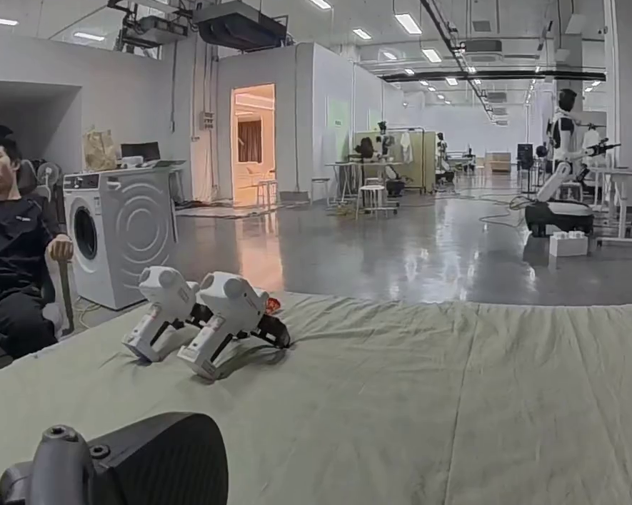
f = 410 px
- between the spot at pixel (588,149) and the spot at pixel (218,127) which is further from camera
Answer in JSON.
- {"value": "spot at pixel (218,127)"}
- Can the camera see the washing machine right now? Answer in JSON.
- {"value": true}
